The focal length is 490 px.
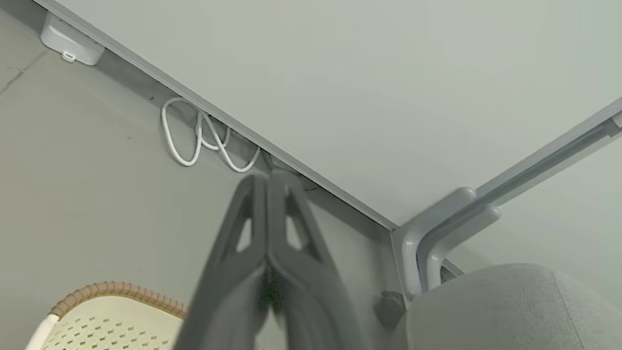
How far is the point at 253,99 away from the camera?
0.801 m

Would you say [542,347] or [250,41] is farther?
[250,41]

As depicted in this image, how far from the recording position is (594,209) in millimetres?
949

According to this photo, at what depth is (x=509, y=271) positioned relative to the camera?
698mm

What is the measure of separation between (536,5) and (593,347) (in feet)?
1.483

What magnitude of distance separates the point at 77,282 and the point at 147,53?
368 mm

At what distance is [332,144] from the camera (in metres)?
0.864

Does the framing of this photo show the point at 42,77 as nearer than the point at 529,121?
Yes

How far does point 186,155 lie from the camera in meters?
0.809

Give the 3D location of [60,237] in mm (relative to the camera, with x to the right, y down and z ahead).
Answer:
(-307, 77, 579)

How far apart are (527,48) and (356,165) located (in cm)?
34.0

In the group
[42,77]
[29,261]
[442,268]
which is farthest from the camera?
[442,268]

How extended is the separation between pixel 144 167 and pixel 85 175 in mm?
100

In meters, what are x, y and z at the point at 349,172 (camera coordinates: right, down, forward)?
(0.073, -0.005, 0.908)

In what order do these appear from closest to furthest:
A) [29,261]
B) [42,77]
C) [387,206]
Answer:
1. [29,261]
2. [42,77]
3. [387,206]

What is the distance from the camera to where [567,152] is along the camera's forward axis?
865 millimetres

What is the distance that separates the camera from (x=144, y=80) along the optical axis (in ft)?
2.780

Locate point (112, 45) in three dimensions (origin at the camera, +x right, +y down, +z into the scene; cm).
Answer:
(-31.1, -20.4, 73.3)

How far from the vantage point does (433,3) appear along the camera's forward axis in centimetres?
68.3

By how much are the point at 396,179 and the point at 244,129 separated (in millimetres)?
300

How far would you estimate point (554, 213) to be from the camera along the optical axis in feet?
3.171

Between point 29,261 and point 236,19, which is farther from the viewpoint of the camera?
point 236,19

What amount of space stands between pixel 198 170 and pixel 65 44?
0.292 metres
